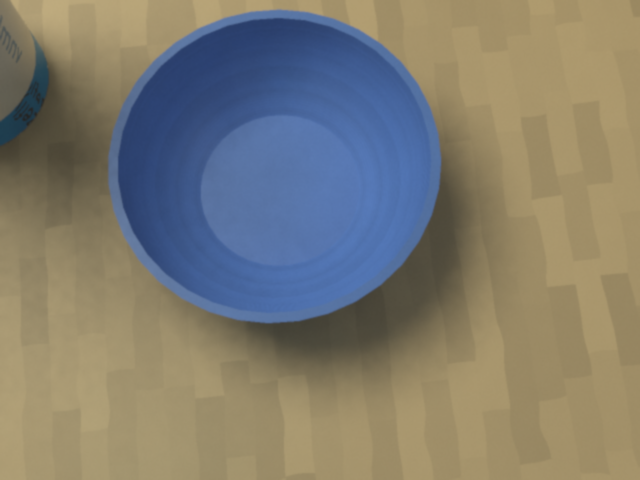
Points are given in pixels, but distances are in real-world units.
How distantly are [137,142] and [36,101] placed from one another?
46 mm

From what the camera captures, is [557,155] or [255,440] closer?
[255,440]

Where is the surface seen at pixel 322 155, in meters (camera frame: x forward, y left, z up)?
(0.317, -0.001, 0.029)

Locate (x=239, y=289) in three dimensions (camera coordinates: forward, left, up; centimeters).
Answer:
(29.5, 2.6, -1.6)

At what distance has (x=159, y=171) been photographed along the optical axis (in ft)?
1.005

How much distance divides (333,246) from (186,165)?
2.23 inches

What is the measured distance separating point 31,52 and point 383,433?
17.0cm

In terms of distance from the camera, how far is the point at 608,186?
31.6 cm

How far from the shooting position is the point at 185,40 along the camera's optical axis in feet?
0.981

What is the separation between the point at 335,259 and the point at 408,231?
1.20 inches

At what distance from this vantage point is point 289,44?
1.014 ft

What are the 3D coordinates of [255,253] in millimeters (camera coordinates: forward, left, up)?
(309, 21, -4)

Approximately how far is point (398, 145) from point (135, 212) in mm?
87

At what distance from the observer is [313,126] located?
320mm

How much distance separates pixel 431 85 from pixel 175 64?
90mm

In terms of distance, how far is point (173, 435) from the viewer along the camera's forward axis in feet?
0.974

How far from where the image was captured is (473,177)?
1.044 ft

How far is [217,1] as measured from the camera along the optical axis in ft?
1.112

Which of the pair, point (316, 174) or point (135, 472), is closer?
point (135, 472)

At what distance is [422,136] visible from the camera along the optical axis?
29.2 cm
